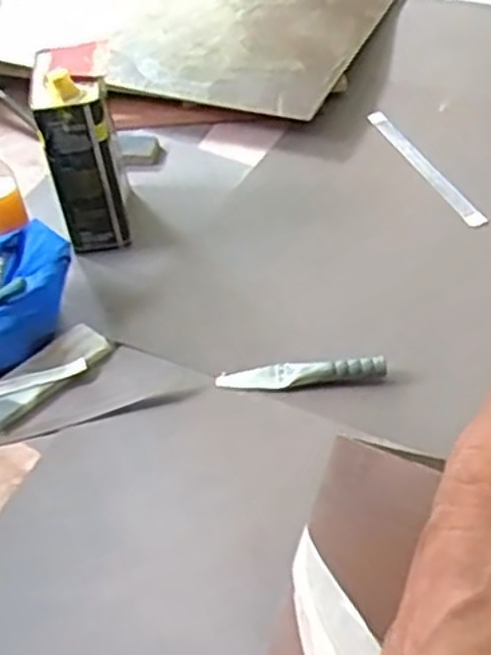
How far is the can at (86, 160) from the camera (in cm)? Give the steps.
Endpoints: (58, 47), (100, 251)
Actual size ≈ 28.3 cm
Size in the image = √((100 - 58)² + (251 - 47)²) = 208 px
Focal length ≈ 830 px
Distance = focal length · actual size / size in the image = 830 · 28.3 / 208 = 112.9 cm
